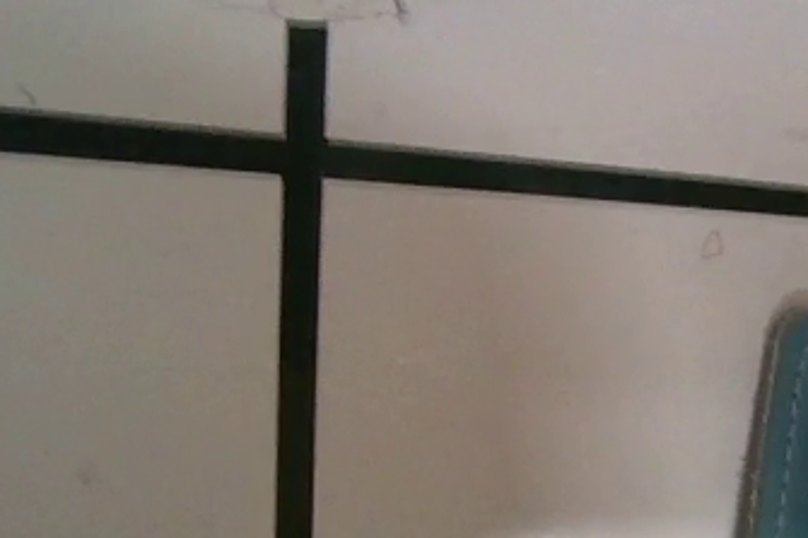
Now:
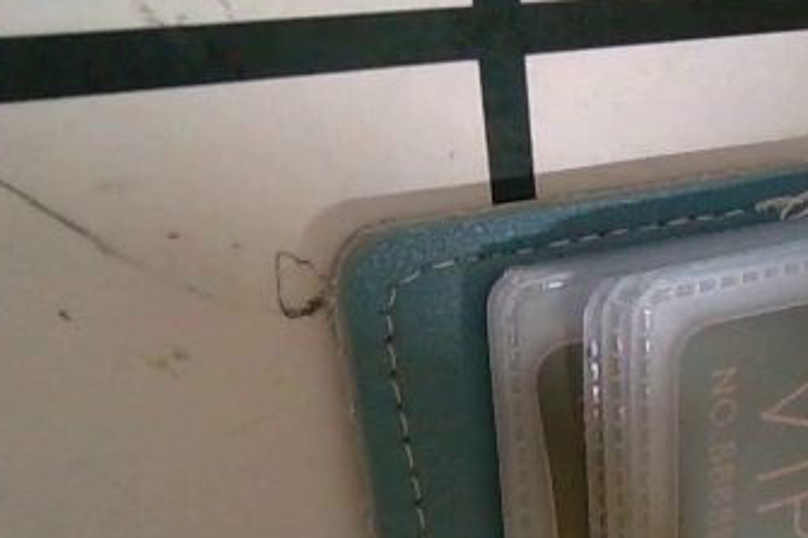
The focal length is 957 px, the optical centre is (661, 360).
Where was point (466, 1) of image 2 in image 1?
out of view
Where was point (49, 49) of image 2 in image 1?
out of view
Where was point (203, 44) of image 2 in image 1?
out of view
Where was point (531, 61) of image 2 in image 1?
out of view
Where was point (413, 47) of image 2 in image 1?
out of view
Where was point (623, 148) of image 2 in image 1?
out of view
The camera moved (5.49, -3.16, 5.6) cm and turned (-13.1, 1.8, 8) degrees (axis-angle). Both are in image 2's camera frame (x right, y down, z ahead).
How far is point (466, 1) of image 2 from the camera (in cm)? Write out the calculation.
In image 1: out of view, so can't triangulate
Estimated depth ≈ 7.3 cm
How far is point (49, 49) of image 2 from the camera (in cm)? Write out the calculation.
In image 1: out of view, so can't triangulate
Estimated depth ≈ 6.0 cm
